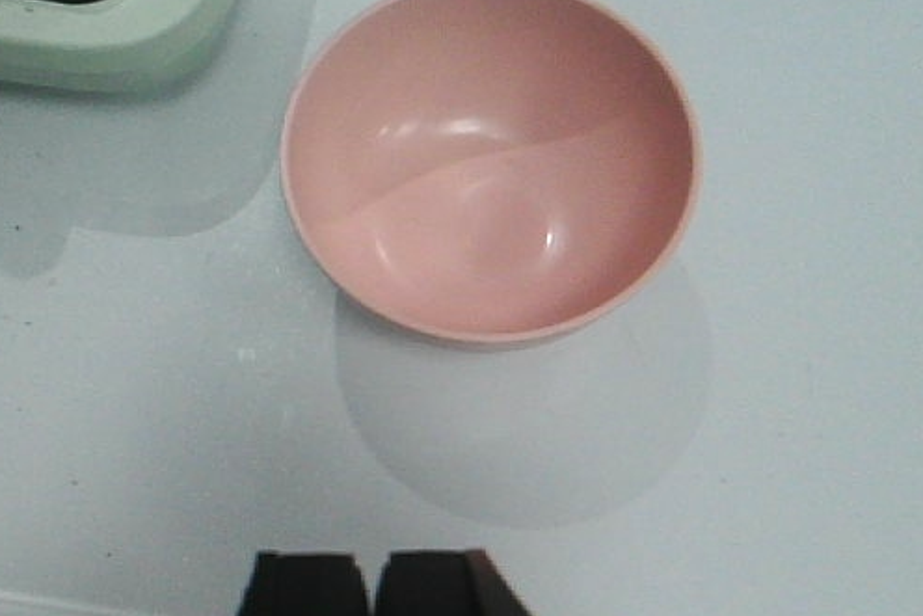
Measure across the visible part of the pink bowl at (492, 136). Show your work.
Physical span: about 13.6 cm
Edges: (281, 160), (696, 160)
Span in pixels = 696 - 281 = 415 px
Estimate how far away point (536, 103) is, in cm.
33.4
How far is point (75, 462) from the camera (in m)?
0.33
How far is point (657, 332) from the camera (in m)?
0.34
